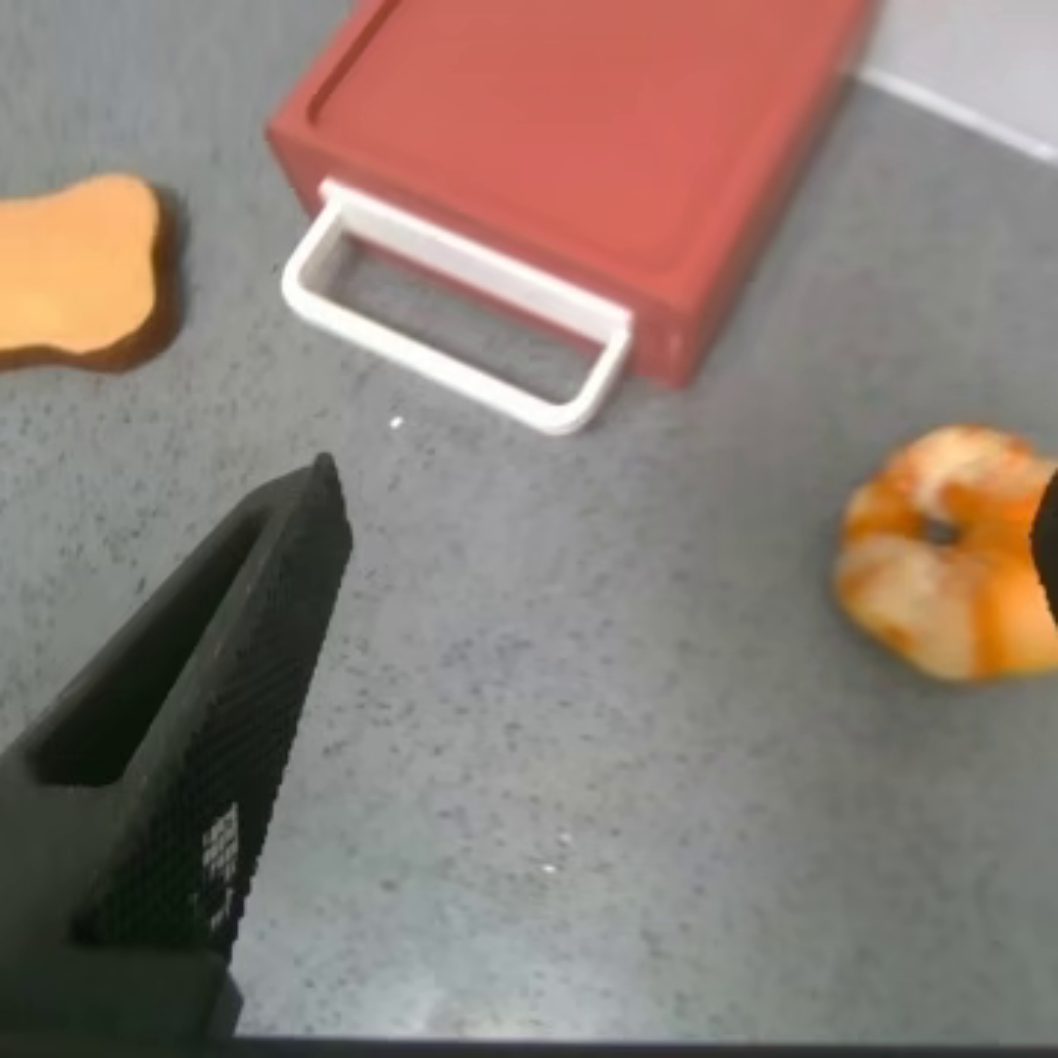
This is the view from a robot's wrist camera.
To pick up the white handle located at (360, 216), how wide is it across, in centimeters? roughly 5.9 centimeters
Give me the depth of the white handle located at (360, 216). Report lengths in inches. 16.3 inches.
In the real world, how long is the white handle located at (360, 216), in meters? Roughly 0.153 meters at its longest.
